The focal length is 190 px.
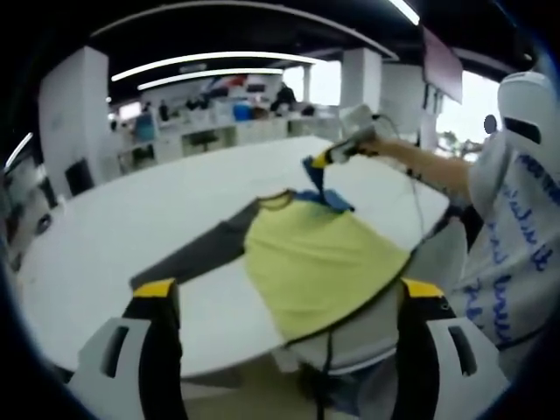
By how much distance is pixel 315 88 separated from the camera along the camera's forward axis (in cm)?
491.0

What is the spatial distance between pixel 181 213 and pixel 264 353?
0.509m

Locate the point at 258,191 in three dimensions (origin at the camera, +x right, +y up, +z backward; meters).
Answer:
(-0.106, 0.051, -0.696)

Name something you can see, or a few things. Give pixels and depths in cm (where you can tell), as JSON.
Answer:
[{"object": "yellow garment", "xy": [315, 262], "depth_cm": 40.7}, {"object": "dark grey sleeve", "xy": [197, 254], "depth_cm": 41.7}, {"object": "white shirt", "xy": [516, 254]}, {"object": "white table", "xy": [131, 219], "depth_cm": 51.6}]

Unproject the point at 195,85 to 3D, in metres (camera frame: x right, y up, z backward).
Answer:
(-2.828, 3.705, -4.409)

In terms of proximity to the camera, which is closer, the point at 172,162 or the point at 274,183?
the point at 274,183

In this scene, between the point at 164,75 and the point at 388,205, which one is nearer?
the point at 388,205

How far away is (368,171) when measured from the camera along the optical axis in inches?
35.14

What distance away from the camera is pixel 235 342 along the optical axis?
0.248 meters

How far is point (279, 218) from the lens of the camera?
0.548 metres

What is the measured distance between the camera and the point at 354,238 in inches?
18.66

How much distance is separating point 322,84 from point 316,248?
568.9cm

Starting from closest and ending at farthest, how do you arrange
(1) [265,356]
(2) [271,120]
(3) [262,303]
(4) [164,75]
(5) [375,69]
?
(1) [265,356] → (3) [262,303] → (2) [271,120] → (5) [375,69] → (4) [164,75]

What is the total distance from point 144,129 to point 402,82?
17.864 feet

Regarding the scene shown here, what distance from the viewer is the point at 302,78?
4999 mm

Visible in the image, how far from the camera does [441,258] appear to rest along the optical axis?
0.335 metres

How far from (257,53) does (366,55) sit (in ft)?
9.688

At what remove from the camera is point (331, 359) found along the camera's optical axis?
0.730ft
